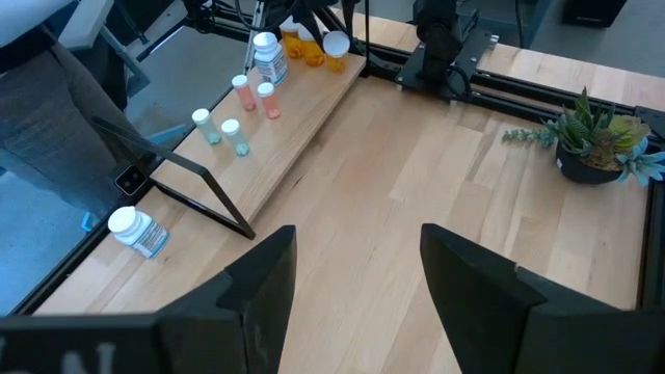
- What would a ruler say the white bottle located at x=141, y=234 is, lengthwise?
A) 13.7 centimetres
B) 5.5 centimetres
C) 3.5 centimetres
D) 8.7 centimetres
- D) 8.7 centimetres
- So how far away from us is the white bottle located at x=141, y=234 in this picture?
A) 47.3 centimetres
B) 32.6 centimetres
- A) 47.3 centimetres
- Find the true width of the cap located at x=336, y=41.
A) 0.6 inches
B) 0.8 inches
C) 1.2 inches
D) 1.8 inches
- D) 1.8 inches
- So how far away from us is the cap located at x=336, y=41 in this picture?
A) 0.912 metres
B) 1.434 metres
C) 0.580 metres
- C) 0.580 metres
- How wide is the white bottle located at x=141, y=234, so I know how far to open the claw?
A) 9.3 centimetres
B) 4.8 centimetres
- B) 4.8 centimetres
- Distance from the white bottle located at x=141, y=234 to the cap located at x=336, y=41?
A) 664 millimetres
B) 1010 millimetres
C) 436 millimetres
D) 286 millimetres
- C) 436 millimetres
